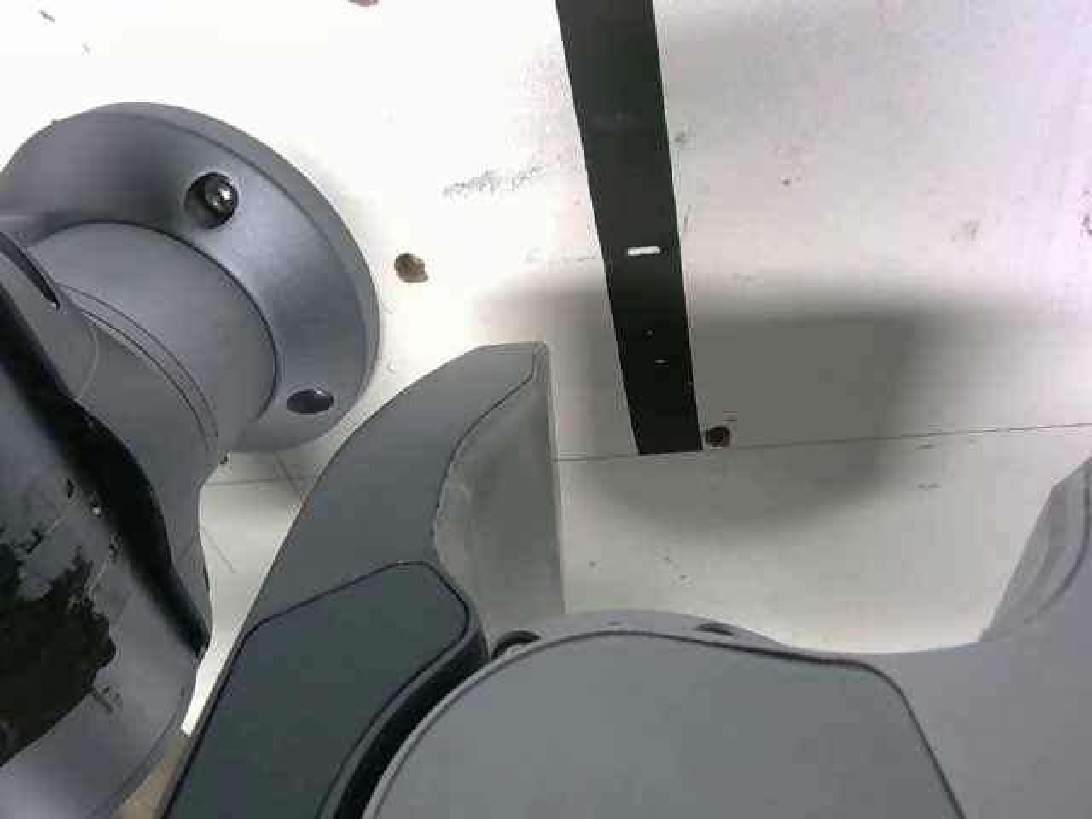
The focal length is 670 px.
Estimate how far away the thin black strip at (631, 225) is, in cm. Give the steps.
Real span ≈ 2.0 cm
Edges: (597, 229), (677, 220)
Span in the image = sqrt((677 - 597)^2 + (229 - 220)^2) = 81 px
Depth = focal length * real span / span in the image = 670 * 2.0 / 81 = 16.5 cm
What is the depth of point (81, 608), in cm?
11.6
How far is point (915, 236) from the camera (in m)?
0.160
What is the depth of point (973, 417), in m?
0.189
